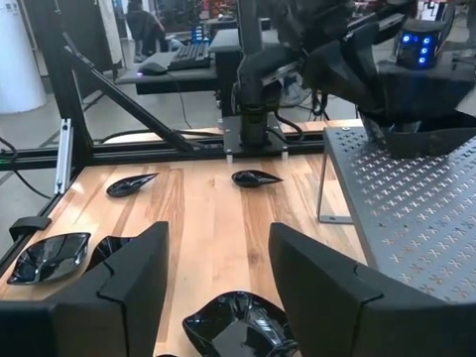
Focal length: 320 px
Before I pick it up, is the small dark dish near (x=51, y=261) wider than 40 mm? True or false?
true

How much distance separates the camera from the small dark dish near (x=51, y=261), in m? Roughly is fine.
approx. 0.42 m

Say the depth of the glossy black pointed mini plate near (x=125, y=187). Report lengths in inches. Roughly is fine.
approx. 23 in

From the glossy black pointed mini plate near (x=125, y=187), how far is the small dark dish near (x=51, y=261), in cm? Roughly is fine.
approx. 21 cm

